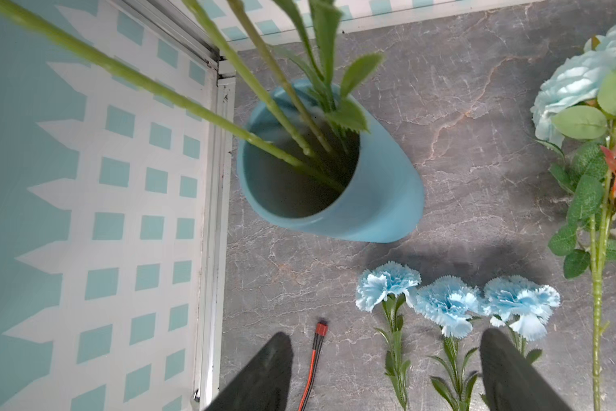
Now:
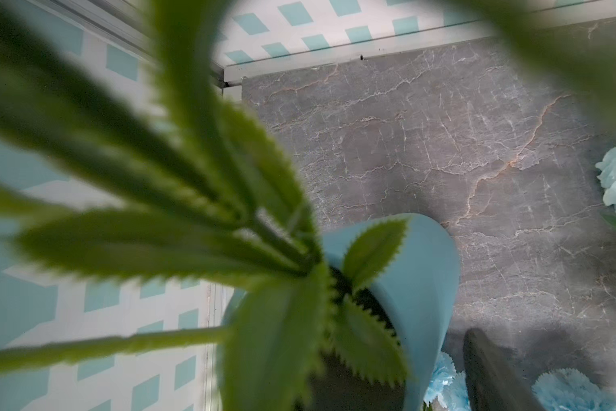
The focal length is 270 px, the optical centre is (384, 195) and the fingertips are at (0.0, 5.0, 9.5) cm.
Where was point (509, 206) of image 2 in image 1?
[465, 148]
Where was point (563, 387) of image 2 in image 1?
[506, 282]
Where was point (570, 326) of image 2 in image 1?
[514, 242]
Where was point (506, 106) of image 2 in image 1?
[462, 69]
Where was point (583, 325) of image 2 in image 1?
[524, 240]
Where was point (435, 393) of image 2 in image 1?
[401, 289]
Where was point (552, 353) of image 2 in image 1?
[500, 264]
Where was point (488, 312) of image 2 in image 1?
[449, 236]
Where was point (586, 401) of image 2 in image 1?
[521, 286]
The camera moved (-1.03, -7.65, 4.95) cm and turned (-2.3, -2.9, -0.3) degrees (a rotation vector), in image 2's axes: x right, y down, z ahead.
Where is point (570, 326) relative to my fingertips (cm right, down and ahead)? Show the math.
Match in image 1: (514, 242)
Lens distortion: small
Without the rotation = (514, 242) rotated by (2.3, 2.9, 0.3) degrees = (530, 233)
Parallax in y = 233 - 326 = -93 px
Pixels from centre = 233 - 195 = 38 px
Depth = (focal length * move down - pixels from centre * move ahead) / parallax = (270 * (-7.65) - 38 * 4.95) / (-93) = (-2065.5 - 188.1) / (-93) = -2253.6 / (-93) = 24.2 cm
Right of the camera ≈ 16.6 cm
Down from the camera ≈ 11.1 cm
Offset = (right, down, depth) - fingertips = (16.6, 11.1, 24.2) - (0.0, 5.0, 9.5) = (16.6, 6.1, 14.7) cm
Between the fingers? no
